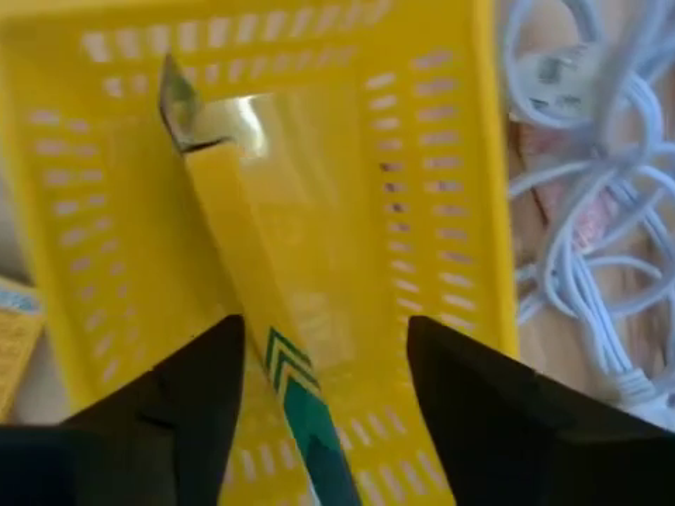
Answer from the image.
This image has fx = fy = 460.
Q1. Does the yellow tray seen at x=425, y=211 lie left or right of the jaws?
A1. right

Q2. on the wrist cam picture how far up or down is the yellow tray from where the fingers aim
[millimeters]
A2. up: 19

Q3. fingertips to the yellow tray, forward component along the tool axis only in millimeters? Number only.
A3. 41

